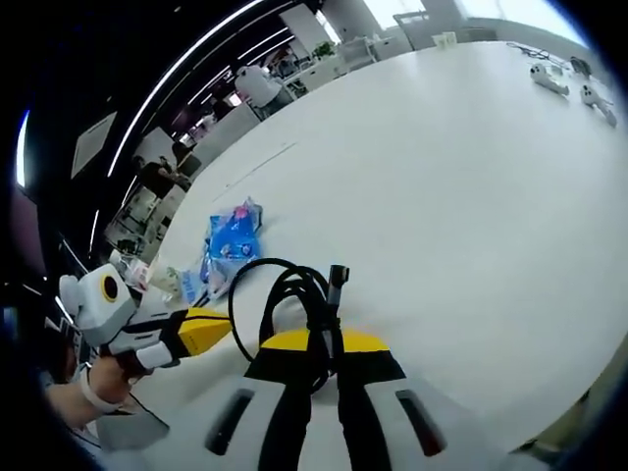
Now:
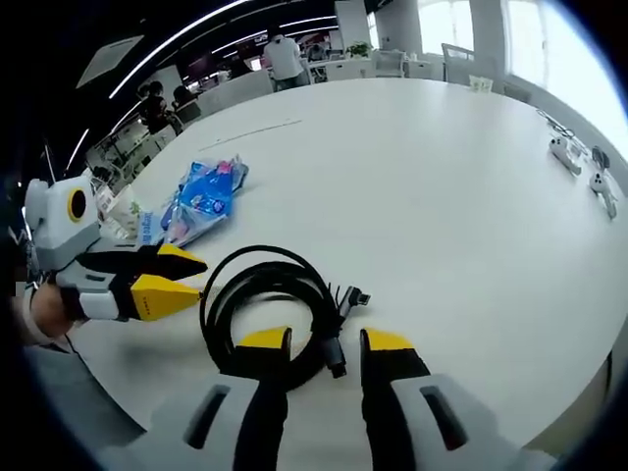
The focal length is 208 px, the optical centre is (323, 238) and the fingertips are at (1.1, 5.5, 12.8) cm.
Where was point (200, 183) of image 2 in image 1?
[223, 232]
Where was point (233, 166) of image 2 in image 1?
[247, 208]
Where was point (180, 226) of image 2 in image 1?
[218, 276]
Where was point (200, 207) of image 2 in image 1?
[231, 255]
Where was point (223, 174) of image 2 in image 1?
[241, 218]
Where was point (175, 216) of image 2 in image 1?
[211, 268]
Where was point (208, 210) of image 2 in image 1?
[238, 255]
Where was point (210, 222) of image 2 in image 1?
[244, 265]
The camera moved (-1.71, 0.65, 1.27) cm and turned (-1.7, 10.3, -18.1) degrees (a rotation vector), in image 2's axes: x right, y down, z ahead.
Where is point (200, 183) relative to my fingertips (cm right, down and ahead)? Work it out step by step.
In image 1: (223, 232)
Lens distortion: too large to triangulate
Estimated depth ≈ 25.5 cm
Right of the camera ≈ -17.9 cm
Down from the camera ≈ -8.1 cm
From the fingertips = (right, down, depth) − fingertips = (-17.9, -8.1, 25.5) − (1.1, 5.5, 12.8) = (-19.0, -13.6, 12.7) cm
Between the fingers? no
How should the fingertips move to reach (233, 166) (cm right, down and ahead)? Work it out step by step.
In image 1: (247, 208)
Lens distortion: too large to triangulate
Estimated depth ≈ 27.6 cm
Right of the camera ≈ -13.6 cm
Down from the camera ≈ -10.9 cm
From the fingertips = (right, down, depth) − fingertips = (-13.6, -10.9, 27.6) − (1.1, 5.5, 12.8) = (-14.7, -16.4, 14.8) cm
Between the fingers? no
